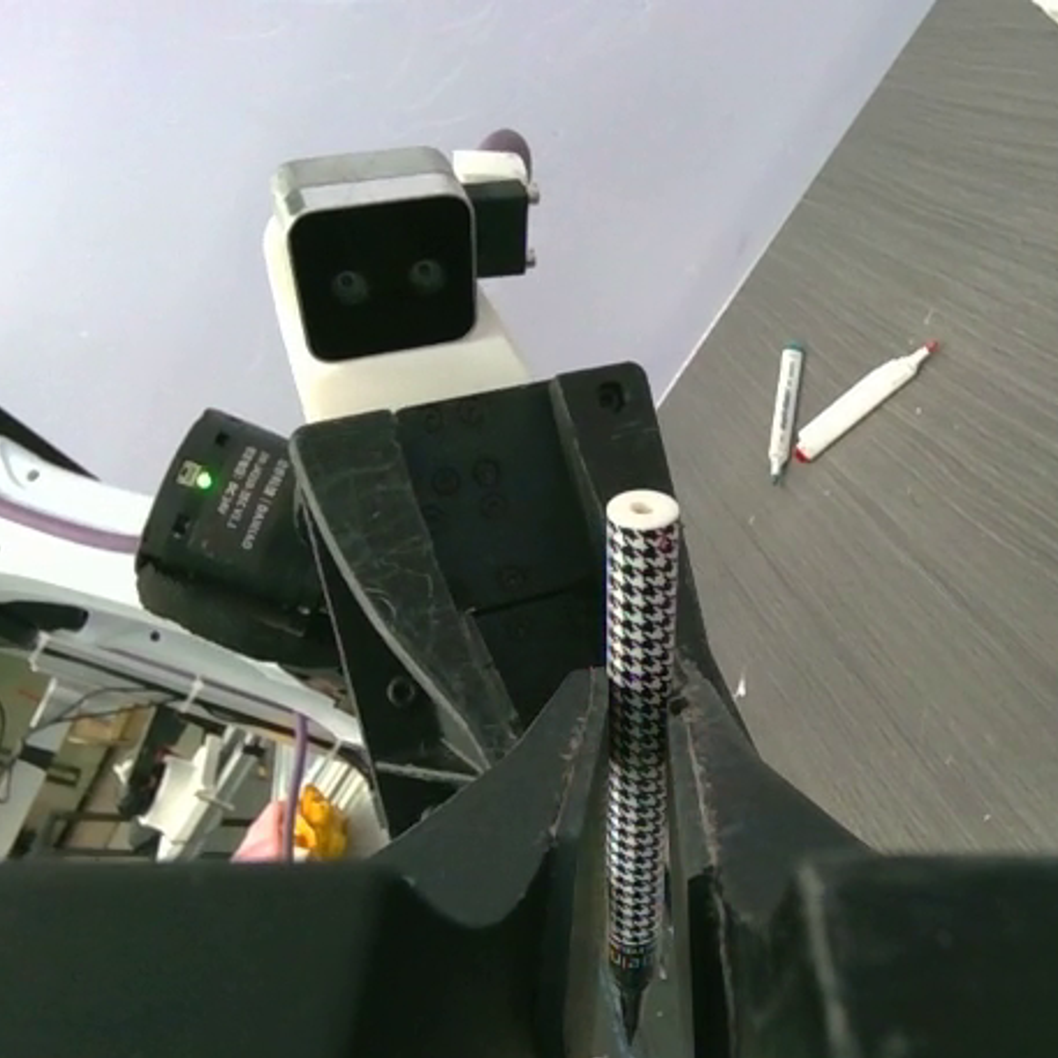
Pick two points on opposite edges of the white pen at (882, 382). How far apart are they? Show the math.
Actual span: about 10.8 cm
Edges: (795, 453), (933, 341)
Span in pixels = sqrt((933 - 795)^2 + (453 - 341)^2) = 178 px
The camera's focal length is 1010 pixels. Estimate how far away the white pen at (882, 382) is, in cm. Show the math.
Distance = focal length * actual span / span in pixels = 1010 * 10.8 / 178 = 61.3 cm
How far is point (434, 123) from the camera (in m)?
0.762
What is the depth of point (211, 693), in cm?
88.2
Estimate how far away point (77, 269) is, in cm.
74.6
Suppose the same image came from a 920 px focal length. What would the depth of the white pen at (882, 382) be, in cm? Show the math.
Distance = focal length * actual span / span in pixels = 920 * 10.8 / 178 = 55.8 cm
